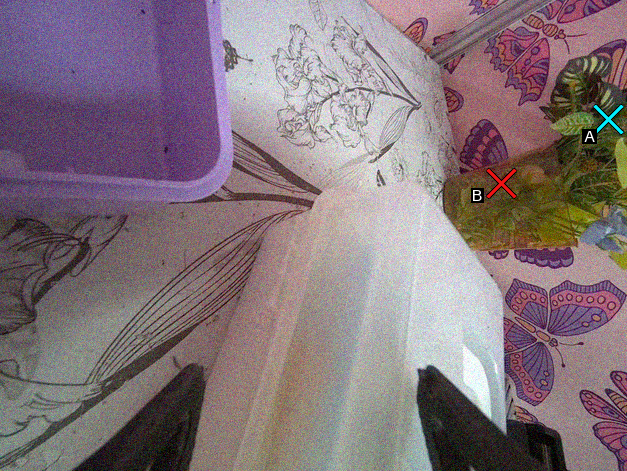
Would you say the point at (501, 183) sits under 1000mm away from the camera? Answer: Yes
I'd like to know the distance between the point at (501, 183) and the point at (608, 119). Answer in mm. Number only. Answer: 159
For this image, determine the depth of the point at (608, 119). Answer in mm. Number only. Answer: 392
